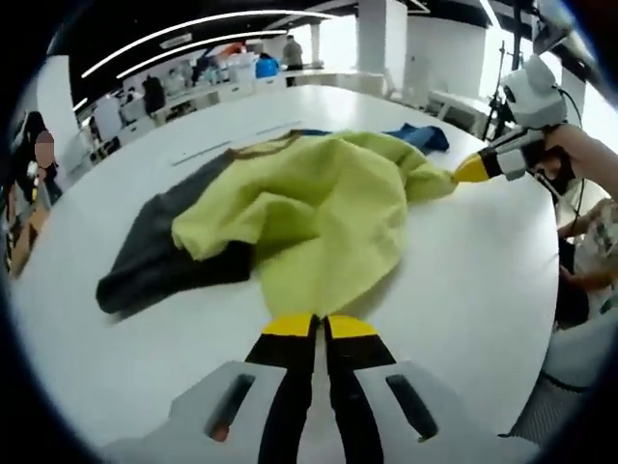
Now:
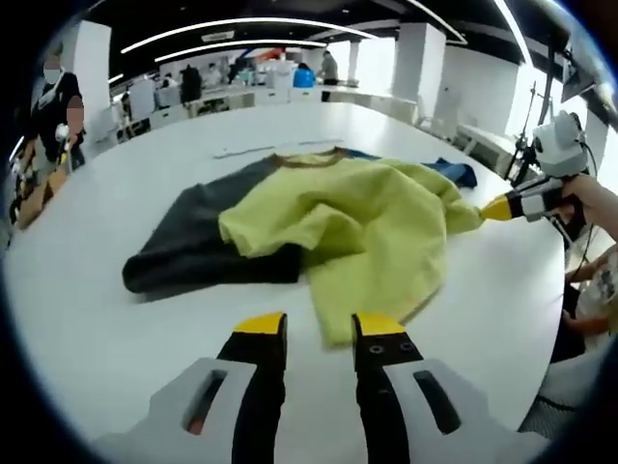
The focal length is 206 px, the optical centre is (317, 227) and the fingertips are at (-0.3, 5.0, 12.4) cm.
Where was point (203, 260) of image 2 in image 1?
[163, 271]
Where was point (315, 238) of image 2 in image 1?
[255, 230]
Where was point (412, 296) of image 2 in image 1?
[369, 275]
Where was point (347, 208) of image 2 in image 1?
[292, 191]
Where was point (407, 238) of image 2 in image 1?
[361, 212]
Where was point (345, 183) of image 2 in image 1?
[288, 164]
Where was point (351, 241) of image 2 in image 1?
[300, 226]
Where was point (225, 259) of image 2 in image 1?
[183, 266]
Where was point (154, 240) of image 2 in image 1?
[121, 258]
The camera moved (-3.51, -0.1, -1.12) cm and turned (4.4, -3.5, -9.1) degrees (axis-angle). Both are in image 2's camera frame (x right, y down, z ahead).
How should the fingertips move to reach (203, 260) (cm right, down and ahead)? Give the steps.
In image 1: (163, 271)
Lens distortion: too large to triangulate
Estimated depth ≈ 15.7 cm
Right of the camera ≈ -9.9 cm
Down from the camera ≈ 2.9 cm
From the fingertips = (right, down, depth) − fingertips = (-9.9, 2.9, 15.7) − (-0.3, 5.0, 12.4) = (-9.6, -2.1, 3.3) cm
Between the fingers? no
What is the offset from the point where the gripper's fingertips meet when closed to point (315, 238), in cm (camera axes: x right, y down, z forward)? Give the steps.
In image 1: (255, 230)
Lens distortion: small
With the camera's turn undone = (255, 230) rotated by (-4.4, 3.5, 9.1) degrees = (267, 237)
Shift in x = 267 − 315 = -48 px
Pixels from centre = 267 − 317 = -50 px
Depth = (focal length × move right − pixels from centre × move ahead) / shift = (206 × (-3.51) − (-50) × (-1.12)) / (-48) = (-723.06 − 56) / (-48) = -779.06 / (-48) = 16.2 cm
Right of the camera = (x − centre x) × depth / focal length = (315 − 317) × 16.2 / 206 = -0.2 cm
Down from the camera = (y − centre y) × depth / focal length = (238 − 227) × 16.2 / 206 = 0.9 cm
From the fingertips = (right, down, depth) − fingertips = (-0.2, 0.9, 16.2) − (-0.3, 5.0, 12.4) = (0.1, -4.1, 3.8) cm
Between the fingers? no
